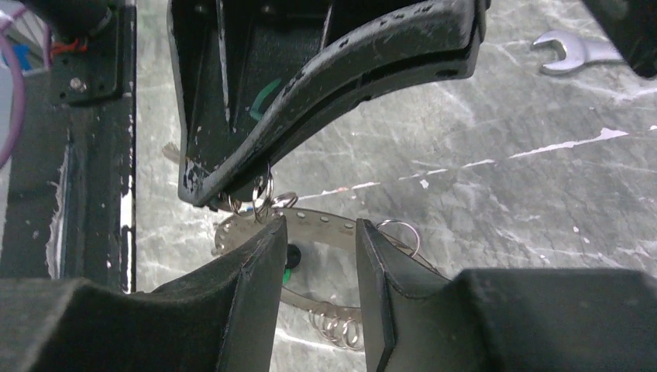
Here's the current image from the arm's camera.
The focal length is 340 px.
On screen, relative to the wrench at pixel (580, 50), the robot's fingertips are lower.
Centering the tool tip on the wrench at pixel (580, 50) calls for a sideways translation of 0.23 m to the right.
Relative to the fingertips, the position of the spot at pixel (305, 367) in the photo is lower.
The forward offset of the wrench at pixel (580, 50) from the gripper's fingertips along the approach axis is 0.20 m.
